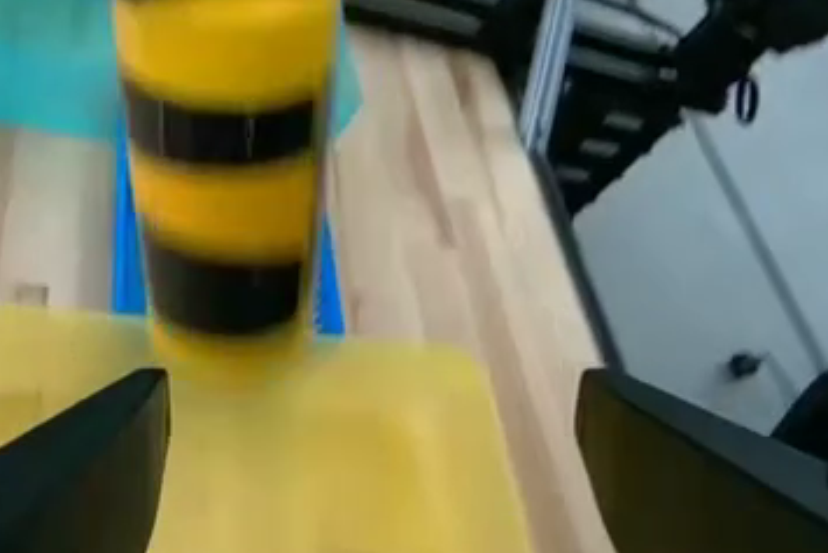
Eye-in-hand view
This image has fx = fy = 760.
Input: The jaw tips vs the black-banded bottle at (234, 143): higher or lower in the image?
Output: lower
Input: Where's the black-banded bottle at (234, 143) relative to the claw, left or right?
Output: left
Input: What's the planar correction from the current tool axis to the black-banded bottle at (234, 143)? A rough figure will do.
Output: 2 cm left; 4 cm up
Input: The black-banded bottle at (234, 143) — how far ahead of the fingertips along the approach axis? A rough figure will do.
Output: 1 cm
